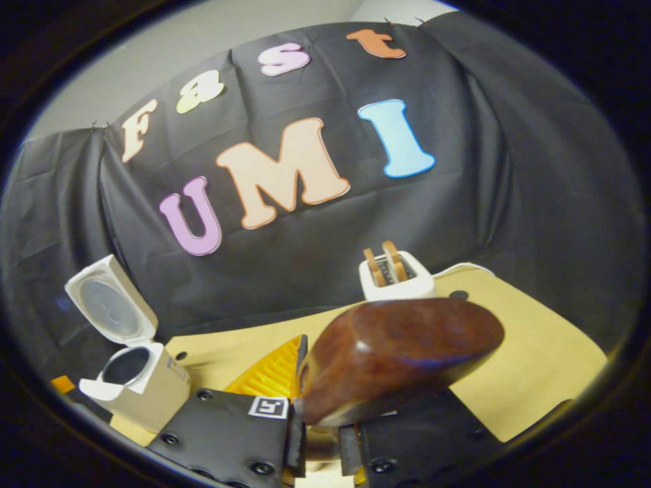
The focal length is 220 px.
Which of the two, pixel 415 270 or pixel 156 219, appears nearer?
pixel 415 270

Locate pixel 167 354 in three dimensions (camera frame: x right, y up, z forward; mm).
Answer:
(-361, -284, 337)

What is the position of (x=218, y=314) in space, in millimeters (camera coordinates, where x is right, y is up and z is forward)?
(-452, -335, 802)

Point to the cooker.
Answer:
(132, 379)

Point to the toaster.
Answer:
(395, 274)

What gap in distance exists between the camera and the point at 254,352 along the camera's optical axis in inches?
20.44

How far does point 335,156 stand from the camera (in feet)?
2.217

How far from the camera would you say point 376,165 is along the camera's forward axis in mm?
670

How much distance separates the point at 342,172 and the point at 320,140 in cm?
14.8

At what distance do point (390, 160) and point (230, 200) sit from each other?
0.568m

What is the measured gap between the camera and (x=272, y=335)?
1.918ft

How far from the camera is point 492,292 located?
0.454m

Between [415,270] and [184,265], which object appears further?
[184,265]

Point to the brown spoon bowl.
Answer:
[397,352]

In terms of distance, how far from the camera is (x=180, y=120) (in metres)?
0.609

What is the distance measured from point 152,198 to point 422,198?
107.0 centimetres

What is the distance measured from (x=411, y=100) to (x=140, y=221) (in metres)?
1.229

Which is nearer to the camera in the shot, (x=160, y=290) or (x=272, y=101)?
(x=272, y=101)

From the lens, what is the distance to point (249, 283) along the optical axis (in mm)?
784

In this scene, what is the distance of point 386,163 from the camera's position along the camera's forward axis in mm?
661
